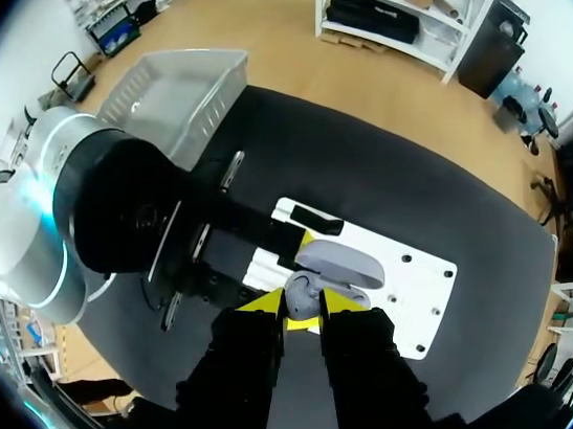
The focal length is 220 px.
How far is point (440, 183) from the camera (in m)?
0.333
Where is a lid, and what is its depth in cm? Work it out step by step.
Location: (339, 264)
Endpoints: (299, 250), (384, 278)
Apparent span = √((384 − 299)² + (278 − 250)²) = 89 px
Actual span ≈ 4.7 cm
Depth = focal length × actual span ÷ apparent span = 220 × 4.7 ÷ 89 = 11.6 cm
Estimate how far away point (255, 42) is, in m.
1.435
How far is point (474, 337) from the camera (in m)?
0.263
